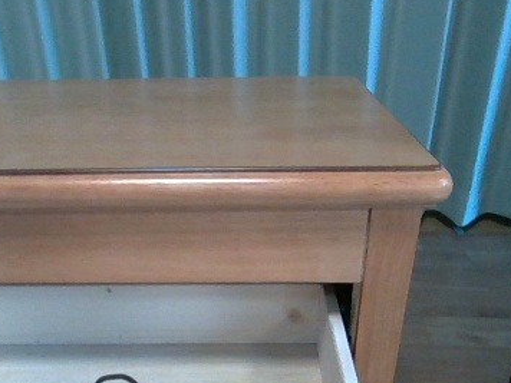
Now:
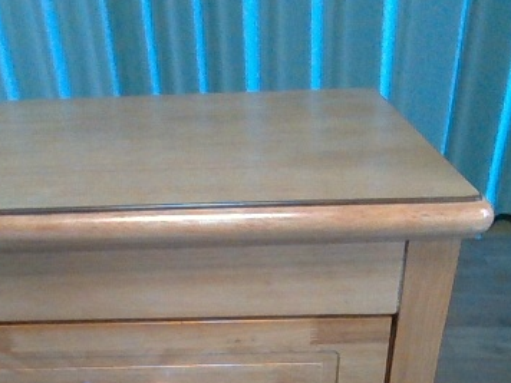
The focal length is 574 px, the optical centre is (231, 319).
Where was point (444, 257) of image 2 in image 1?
[406, 226]
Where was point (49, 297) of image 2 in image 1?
[24, 259]
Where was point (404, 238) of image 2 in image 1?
[366, 206]
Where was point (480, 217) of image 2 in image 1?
[439, 186]
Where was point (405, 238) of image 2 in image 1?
[368, 206]
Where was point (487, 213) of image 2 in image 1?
[446, 182]
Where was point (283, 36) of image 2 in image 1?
[272, 30]
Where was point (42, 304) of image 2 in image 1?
[17, 266]
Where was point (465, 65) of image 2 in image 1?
[451, 63]
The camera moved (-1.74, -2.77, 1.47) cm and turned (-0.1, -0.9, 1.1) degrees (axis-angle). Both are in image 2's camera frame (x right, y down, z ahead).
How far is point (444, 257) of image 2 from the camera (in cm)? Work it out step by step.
Same point in image 1: (406, 226)
Lens distortion: small
With the camera's turn undone = (406, 226) rotated by (0.1, 0.9, -1.1) degrees = (414, 221)
Disparity in y = 221 - 257 = -36 px
Pixels from centre = 221 - 319 = -98 px
Depth = (focal length * move down - pixels from centre * move ahead) / disparity = (574 * (-2.77) - (-98) * 1.47) / (-36) = (-1589.98 - (-144.06)) / (-36) = -1445.92 / (-36) = 40.2 cm
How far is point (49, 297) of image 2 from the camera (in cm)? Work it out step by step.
Same point in image 1: (24, 259)
Lens distortion: small
With the camera's turn undone = (24, 259) rotated by (0.1, 0.9, -1.1) degrees = (33, 262)
Disparity in y = 262 - 297 = -35 px
Pixels from centre = 262 - 319 = -57 px
Depth = (focal length * move down - pixels from centre * move ahead) / disparity = (574 * (-2.77) - (-57) * 1.47) / (-35) = (-1589.98 - (-83.79)) / (-35) = -1506.19 / (-35) = 43.0 cm
